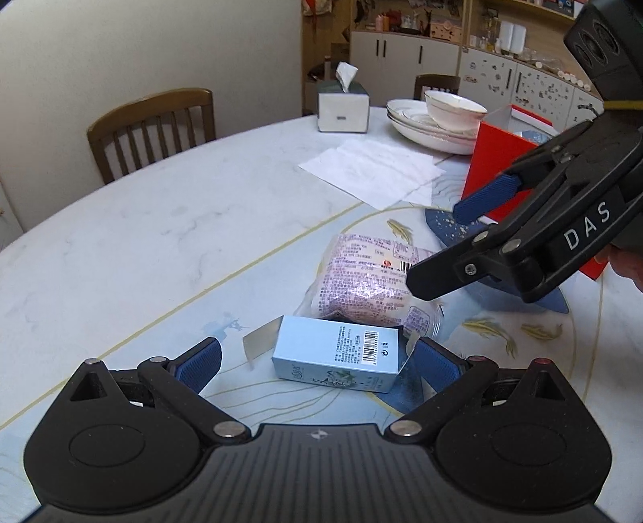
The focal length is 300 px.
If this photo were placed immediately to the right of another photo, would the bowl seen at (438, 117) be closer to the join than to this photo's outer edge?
no
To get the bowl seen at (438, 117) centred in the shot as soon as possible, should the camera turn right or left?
right
